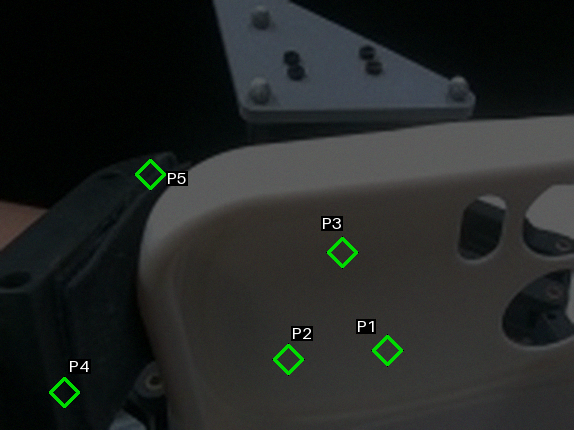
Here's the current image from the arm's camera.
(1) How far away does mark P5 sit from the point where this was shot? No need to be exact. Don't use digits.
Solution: Ten centimetres.
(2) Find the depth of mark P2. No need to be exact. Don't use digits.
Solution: Nine centimetres.
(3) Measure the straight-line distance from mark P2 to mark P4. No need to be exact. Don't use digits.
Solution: Three centimetres.
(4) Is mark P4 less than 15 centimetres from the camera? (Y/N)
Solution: Y.
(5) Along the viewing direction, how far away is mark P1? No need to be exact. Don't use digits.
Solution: Nine centimetres.
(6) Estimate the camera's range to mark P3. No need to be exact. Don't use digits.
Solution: Eight centimetres.
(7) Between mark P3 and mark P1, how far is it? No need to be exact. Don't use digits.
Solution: Two centimetres.
